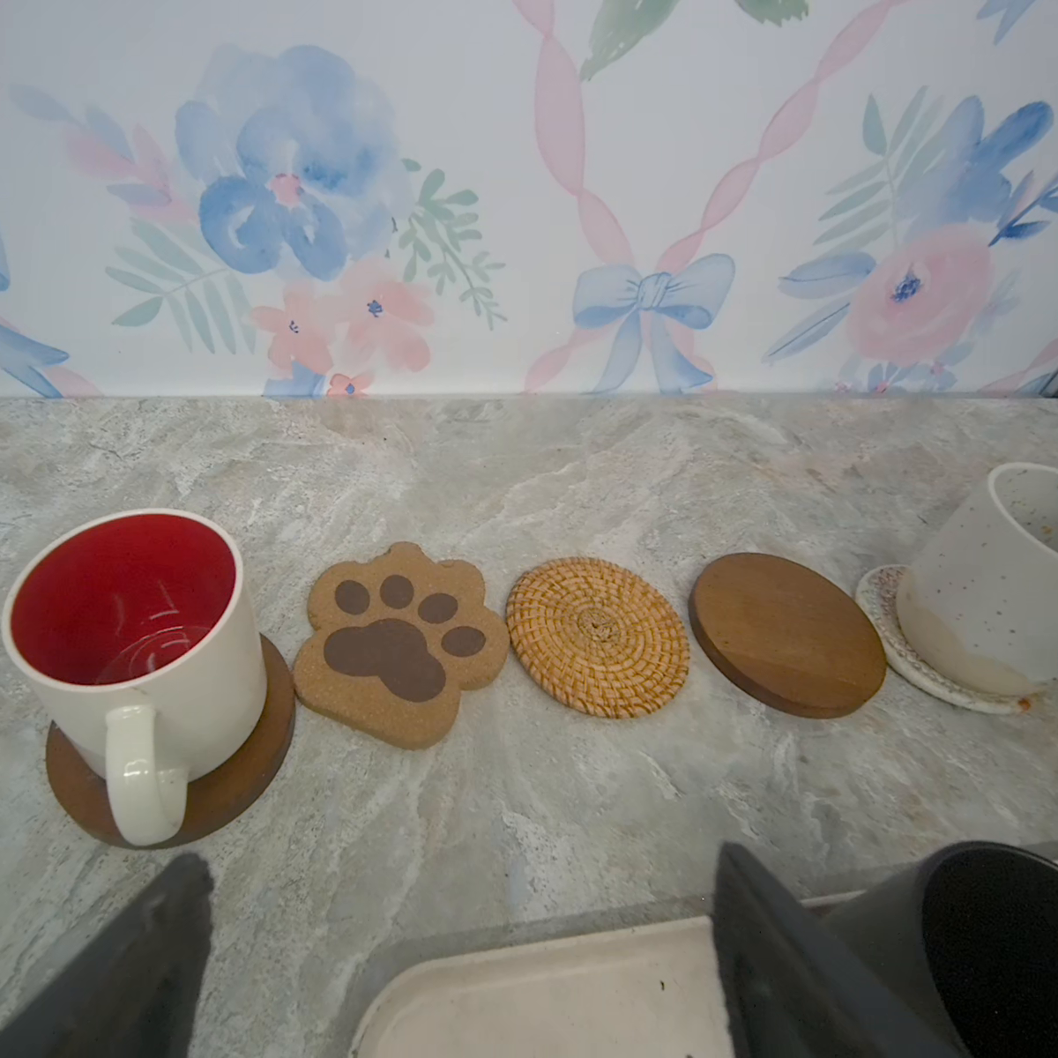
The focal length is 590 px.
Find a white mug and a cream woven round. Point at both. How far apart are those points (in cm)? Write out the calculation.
White mug: pixel (126, 622), depth ~ 27.0 cm
Cream woven round: pixel (597, 629), depth ~ 34.6 cm
Gap across the image ~ 23.3 cm
Depth gap = 34.6 - 27.0 = 7.6 cm
Straight-line distance = sqrt(gap across the image**2 + depth gap**2) = sqrt(23.3**2 + 7.6**2) = 24.5 cm
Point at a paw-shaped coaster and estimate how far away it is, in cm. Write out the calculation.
Position in the image: (408, 644)
Edges: (308, 605), (492, 678)
Apparent span = sqrt((492 - 308)**2 + (678 - 605)**2) = 198 px
Actual span ~ 11.0 cm
Depth = focal length * actual span / apparent span = 590 * 11.0 / 198 = 32.8 cm
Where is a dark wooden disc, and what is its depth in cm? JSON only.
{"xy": [785, 633], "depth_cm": 35.0}
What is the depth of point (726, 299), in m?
0.529
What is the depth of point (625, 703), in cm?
31.4
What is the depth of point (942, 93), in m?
0.448
